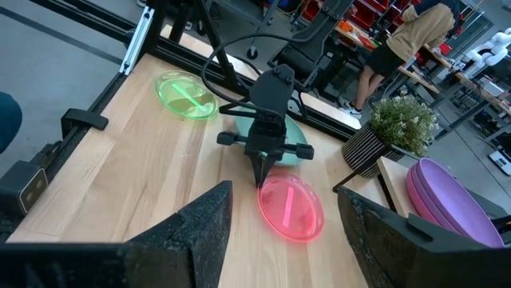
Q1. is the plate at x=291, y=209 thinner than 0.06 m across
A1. No

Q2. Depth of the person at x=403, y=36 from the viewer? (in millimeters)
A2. 2563

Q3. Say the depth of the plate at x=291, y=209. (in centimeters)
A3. 51.9

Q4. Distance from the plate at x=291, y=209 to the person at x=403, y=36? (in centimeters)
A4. 274.8

